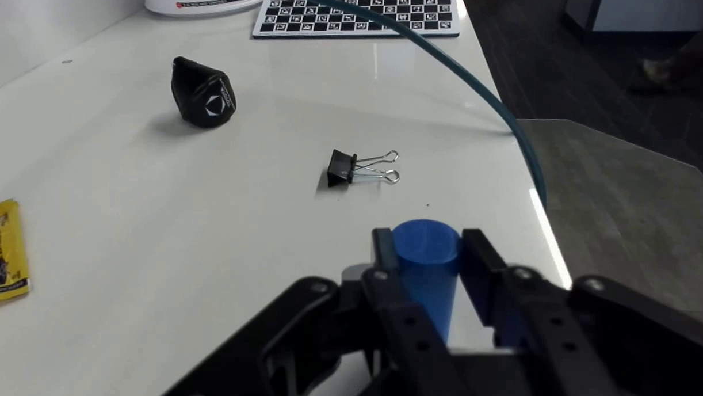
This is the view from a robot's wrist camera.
* **the spot at pixel (591,151) range from camera:** 205.4 cm
* **camera depth of the spot at pixel (54,60):** 61.7 cm
* **farther from camera (the spot at pixel (583,126) vs the spot at pixel (70,152)):** the spot at pixel (583,126)
* **the spot at pixel (205,122) distance to camera:** 41.7 cm
* **the spot at pixel (16,384) range from camera:** 21.5 cm
* **range to the spot at pixel (381,261):** 14.0 cm
* **est. distance the spot at pixel (54,60) to the spot at pixel (205,122):** 37.1 cm
